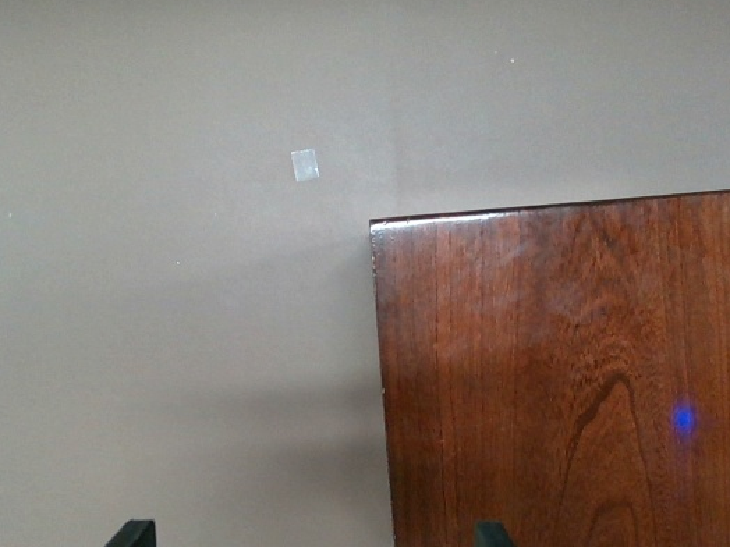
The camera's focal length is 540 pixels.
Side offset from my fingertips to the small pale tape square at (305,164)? 1.4 inches to the left
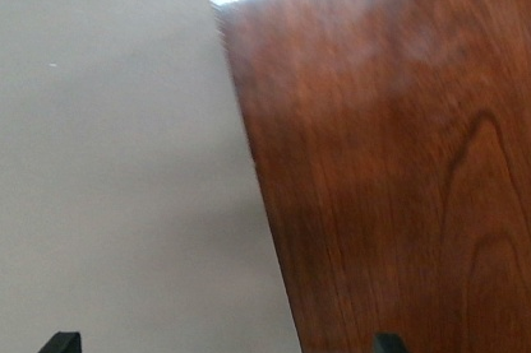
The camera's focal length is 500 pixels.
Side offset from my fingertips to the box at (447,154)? 5.4 inches to the right
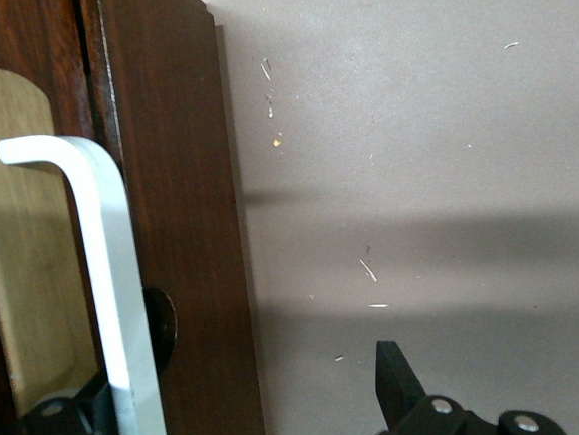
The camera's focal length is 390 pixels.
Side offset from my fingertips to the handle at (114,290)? 1.6 inches to the left
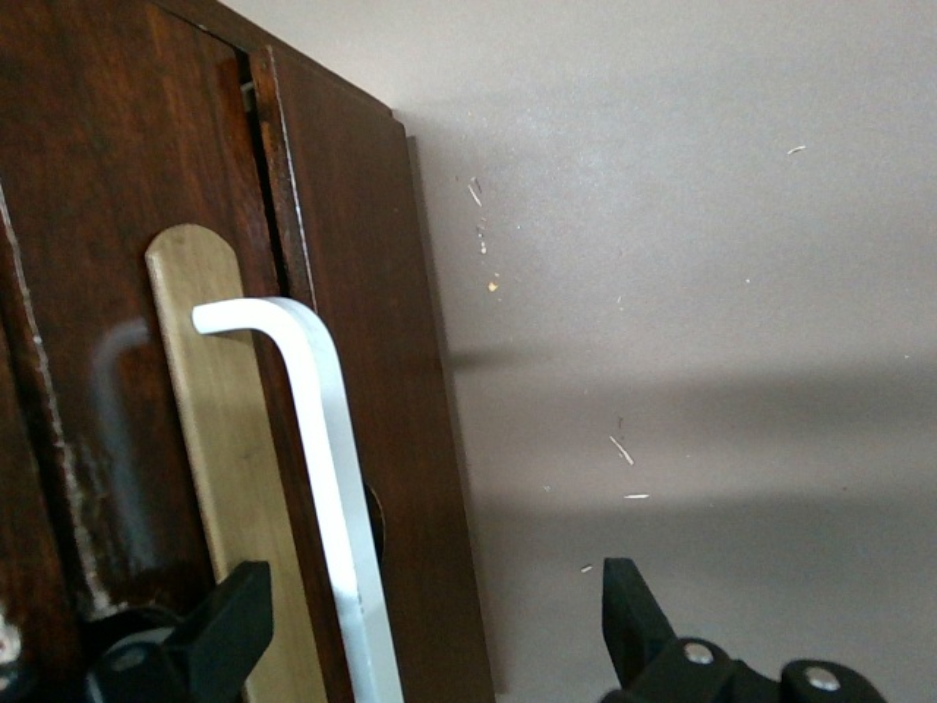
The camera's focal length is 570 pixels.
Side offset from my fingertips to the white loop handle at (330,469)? 1.0 inches to the left
